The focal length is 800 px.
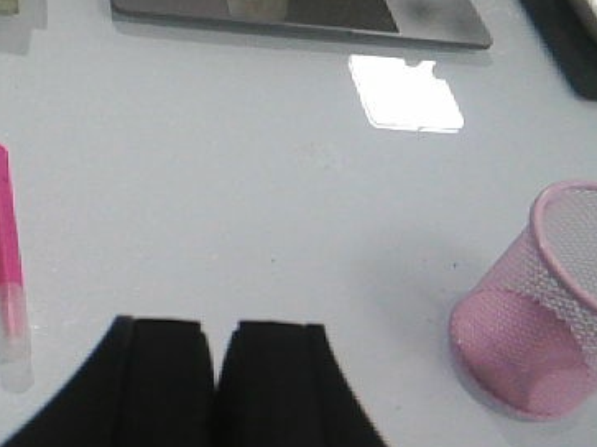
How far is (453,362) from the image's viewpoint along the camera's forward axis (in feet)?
1.483

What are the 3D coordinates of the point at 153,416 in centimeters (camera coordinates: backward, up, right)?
(-9.2, -2.2, -1.7)

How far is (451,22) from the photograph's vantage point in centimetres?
65.2

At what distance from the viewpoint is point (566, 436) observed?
0.447 m

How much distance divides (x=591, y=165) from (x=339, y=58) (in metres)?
0.195

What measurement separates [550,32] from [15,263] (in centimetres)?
50.3

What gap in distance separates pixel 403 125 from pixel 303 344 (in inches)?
18.43

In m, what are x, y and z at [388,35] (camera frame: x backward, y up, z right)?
(-0.614, 0.142, 0.068)

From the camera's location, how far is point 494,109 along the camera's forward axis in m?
0.611

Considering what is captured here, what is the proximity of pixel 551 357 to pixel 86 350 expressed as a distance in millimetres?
224

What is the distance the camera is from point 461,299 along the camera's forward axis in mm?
479

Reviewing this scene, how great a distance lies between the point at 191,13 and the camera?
55.7 cm

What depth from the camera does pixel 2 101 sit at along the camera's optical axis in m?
0.466

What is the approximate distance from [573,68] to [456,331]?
1.033ft

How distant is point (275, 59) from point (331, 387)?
0.486 meters

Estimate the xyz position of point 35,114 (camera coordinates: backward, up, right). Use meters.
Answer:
(-0.468, 0.065, -0.157)

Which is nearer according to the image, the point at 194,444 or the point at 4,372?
the point at 194,444

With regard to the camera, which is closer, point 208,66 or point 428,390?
point 428,390

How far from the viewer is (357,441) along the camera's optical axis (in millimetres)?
92

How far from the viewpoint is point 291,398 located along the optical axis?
0.324 feet

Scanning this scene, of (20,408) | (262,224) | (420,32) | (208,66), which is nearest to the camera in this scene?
(20,408)

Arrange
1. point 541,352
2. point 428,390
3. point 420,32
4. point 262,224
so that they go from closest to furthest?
point 541,352, point 428,390, point 262,224, point 420,32
